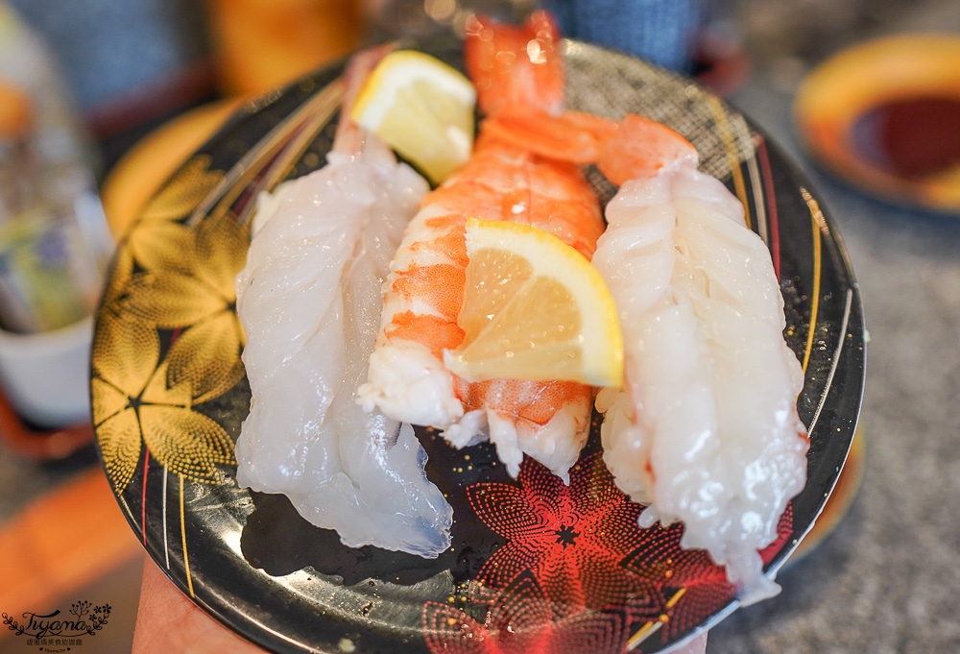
Along the viewing direction, how far away is the orange shrimp?

168 mm

Now find how far the shrimp nigiri at pixel (332, 349) is from the lemon slice at pixel (535, 310).

42 mm

Distance, the point at (391, 199) to the orange shrimp at pixel (441, 261)?

31 mm

